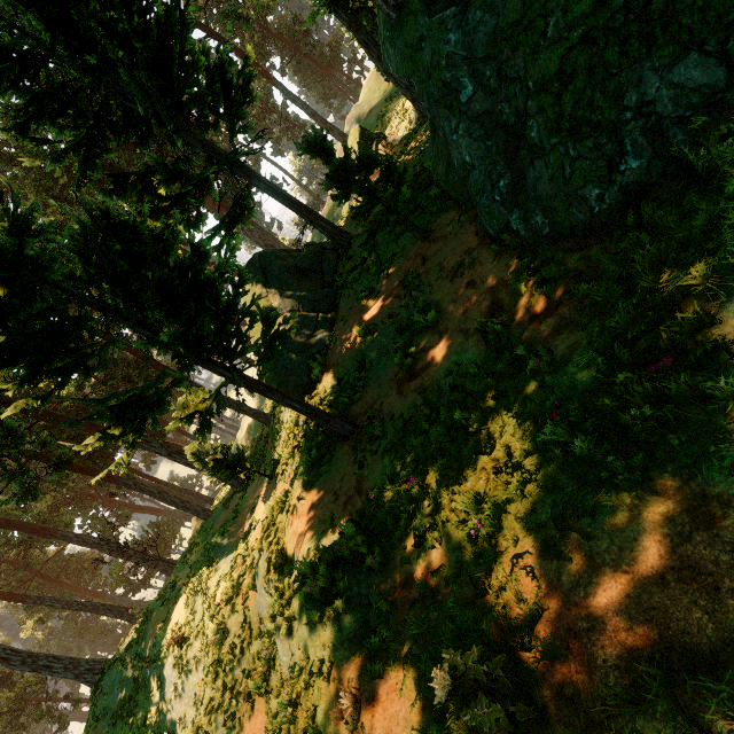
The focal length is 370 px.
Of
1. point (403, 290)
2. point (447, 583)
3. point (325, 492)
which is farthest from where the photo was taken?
point (403, 290)

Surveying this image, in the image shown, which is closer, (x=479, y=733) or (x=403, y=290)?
(x=479, y=733)

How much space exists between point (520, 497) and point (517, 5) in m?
6.45

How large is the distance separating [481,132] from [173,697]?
2029 centimetres

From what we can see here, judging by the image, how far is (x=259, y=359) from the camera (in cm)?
822

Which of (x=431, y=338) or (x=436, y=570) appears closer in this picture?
(x=436, y=570)

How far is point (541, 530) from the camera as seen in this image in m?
3.57

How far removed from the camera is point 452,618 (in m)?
3.96

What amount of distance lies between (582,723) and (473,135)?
772 centimetres

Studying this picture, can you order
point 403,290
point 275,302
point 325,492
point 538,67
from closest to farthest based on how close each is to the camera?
point 538,67
point 325,492
point 403,290
point 275,302

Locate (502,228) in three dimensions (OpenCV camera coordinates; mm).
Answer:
(2419, -2459, 6531)

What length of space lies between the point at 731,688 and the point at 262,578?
10099 millimetres

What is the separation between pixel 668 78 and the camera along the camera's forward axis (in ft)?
11.8

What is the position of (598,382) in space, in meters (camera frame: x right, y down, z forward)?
(2.47, 0.17, 3.93)

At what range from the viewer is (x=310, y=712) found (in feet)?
15.3

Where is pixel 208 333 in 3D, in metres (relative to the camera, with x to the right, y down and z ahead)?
(-2.60, -0.55, 6.00)

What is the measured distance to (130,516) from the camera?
54.0 m

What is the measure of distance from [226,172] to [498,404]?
12.0m

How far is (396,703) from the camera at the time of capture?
155 inches

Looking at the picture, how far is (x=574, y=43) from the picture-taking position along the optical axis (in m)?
4.33

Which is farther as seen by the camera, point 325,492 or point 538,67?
point 325,492

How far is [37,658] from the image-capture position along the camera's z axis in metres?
17.4

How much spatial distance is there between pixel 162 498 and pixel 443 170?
29.3m
